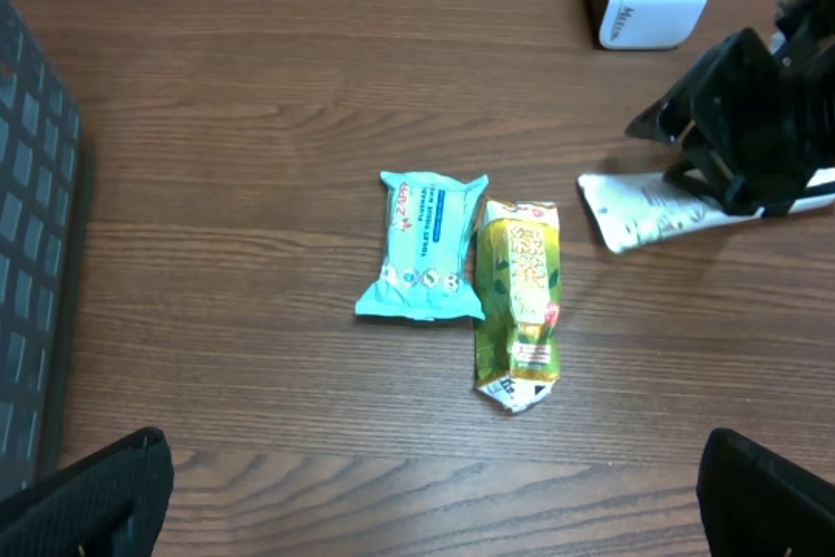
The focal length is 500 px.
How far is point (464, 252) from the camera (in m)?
0.352
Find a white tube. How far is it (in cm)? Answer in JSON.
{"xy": [644, 209], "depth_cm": 38.9}
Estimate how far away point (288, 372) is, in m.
0.343
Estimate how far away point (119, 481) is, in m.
0.080
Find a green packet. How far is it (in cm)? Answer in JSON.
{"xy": [515, 273], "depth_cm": 32.4}
